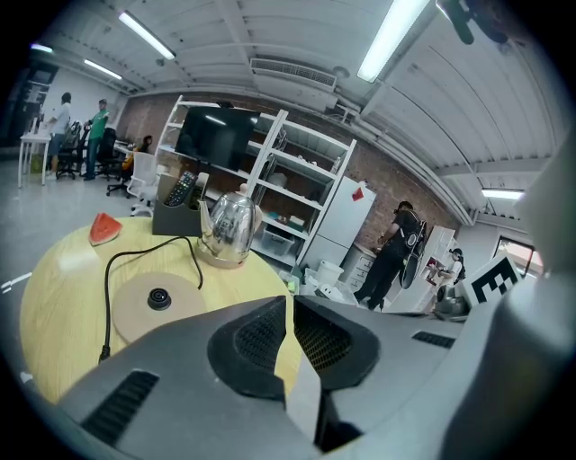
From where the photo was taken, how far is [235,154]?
132.7 cm

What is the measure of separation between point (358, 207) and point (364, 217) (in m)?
0.167

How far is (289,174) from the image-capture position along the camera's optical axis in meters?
2.201

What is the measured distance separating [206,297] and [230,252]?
129 mm

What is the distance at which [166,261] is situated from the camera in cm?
24.9

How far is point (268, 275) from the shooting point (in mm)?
407

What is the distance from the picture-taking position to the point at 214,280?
283mm

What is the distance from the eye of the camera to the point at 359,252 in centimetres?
192.5

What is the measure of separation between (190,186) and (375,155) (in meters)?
2.836

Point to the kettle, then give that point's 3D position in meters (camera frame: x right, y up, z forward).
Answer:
[229,229], at (-0.148, -0.003, 0.322)

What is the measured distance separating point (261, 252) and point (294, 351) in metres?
1.653

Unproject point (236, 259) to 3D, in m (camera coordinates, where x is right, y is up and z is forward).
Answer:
(-0.141, -0.083, 0.348)

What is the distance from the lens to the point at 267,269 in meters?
0.432

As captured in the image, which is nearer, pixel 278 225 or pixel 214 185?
pixel 278 225

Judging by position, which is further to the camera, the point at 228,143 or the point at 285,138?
the point at 285,138

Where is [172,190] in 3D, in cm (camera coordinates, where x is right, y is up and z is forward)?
(-35.6, 11.8, 33.3)

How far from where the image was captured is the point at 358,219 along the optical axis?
1.693m

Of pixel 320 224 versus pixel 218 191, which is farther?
pixel 218 191
